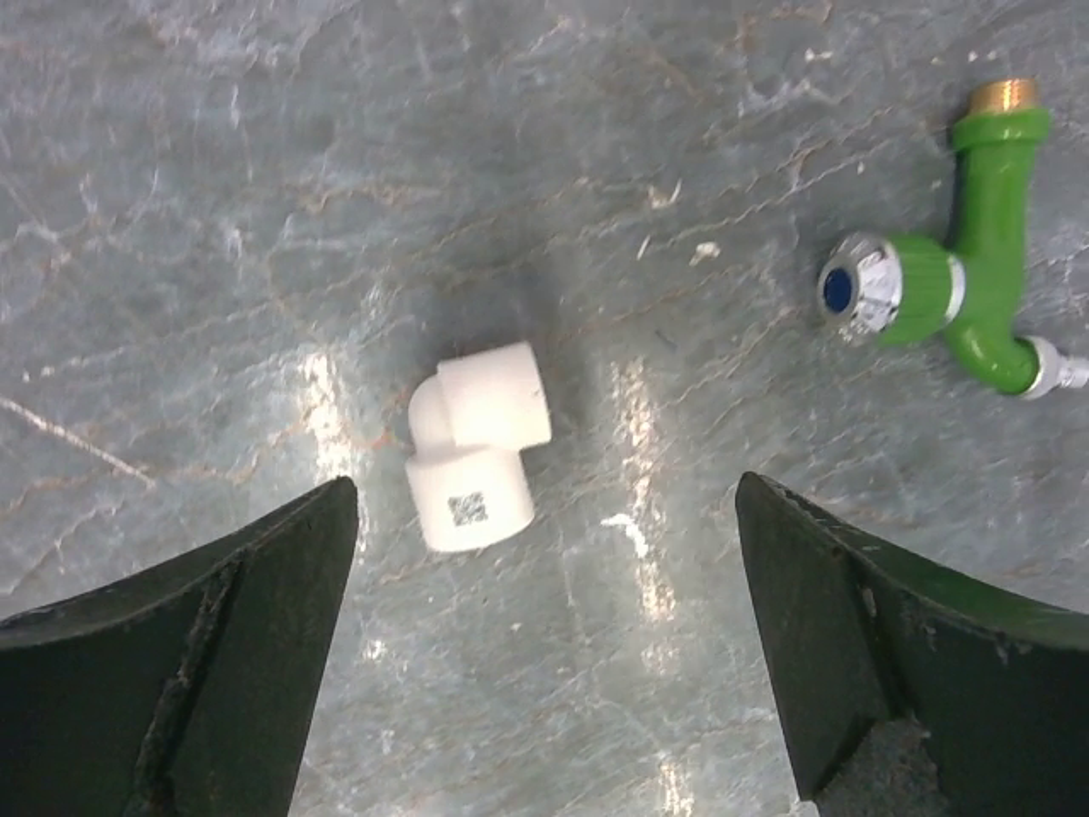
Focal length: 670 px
Planning a pinch grasp: is the white plastic elbow fitting at x=478, y=412 narrower than the 2.2 centimeters finger gap?
No
How far off is the white plastic elbow fitting at x=478, y=412 from the green faucet at x=897, y=288? No need to be exact.
About 14 centimeters
distance from camera to the white plastic elbow fitting at x=478, y=412? No need to be exact.
About 21 centimeters
distance camera the green faucet at x=897, y=288
No need to be exact.
About 21 centimeters
